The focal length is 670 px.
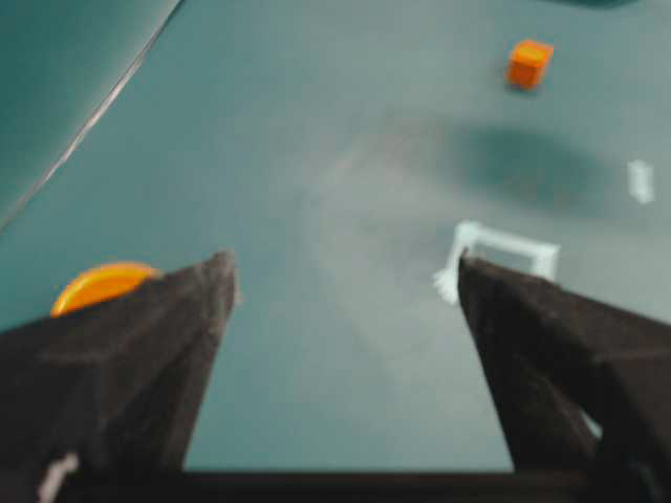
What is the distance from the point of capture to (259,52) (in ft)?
1.831

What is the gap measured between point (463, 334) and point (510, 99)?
0.757 feet

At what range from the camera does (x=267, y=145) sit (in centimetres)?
48.6

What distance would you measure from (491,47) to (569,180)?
0.163 m

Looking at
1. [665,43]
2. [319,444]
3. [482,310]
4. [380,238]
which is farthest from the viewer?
[665,43]

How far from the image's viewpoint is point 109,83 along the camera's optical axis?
0.524 m

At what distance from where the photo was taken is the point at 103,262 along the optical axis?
41.3 centimetres

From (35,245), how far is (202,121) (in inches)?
6.05

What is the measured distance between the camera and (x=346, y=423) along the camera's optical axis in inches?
13.87

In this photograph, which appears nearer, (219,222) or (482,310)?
(482,310)

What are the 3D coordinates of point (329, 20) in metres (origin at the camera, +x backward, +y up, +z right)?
(-0.592, 0.202, 0.006)

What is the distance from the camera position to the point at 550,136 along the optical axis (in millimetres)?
504

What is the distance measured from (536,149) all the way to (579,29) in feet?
0.581

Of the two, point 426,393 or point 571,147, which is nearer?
point 426,393

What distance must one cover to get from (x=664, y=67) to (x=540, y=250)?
0.256 metres

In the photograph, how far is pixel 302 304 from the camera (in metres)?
0.399

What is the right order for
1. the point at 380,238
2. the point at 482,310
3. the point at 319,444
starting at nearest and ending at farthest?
the point at 482,310 → the point at 319,444 → the point at 380,238

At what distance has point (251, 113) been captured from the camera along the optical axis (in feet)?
1.667

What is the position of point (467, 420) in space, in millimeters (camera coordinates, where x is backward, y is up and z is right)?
(-356, -93, 77)

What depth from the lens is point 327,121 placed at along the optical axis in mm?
506

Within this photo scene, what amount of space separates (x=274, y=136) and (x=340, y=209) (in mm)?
85

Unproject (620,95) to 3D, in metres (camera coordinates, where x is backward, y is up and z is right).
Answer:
(-0.540, 0.123, 0.241)

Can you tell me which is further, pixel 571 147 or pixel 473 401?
pixel 571 147
